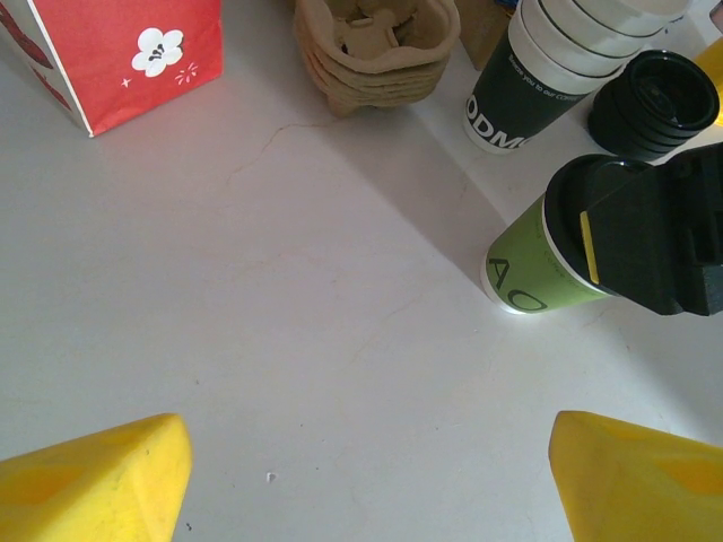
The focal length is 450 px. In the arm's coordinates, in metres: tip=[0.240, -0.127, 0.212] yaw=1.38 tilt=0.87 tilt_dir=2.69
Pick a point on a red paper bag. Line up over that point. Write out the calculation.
Red paper bag: at (111, 59)
Where the gripper would land: (275, 443)
Offset right in the picture: about -0.114 m
Offset up in the picture: about 0.207 m
Picture right, in the arm's axes = (cos(yaw), sin(yaw)) = (cos(1.38), sin(1.38)) = (0.190, 0.982)
Picture up, in the arm's axes = (-sin(yaw), cos(yaw)) = (-0.982, 0.190)
Move = offset right * picture right + offset up * picture up = -0.114 * (0.190, 0.982) + 0.207 * (-0.982, 0.190) = (-0.225, -0.073) m
New position = tip + move = (0.240, -0.127) + (-0.225, -0.073) = (0.015, -0.200) m
Distance to move = sqrt((-0.225)^2 + (-0.073)^2) = 0.237 m
Already lined up (within 0.02 m)? 0.237 >= 0.02, so no
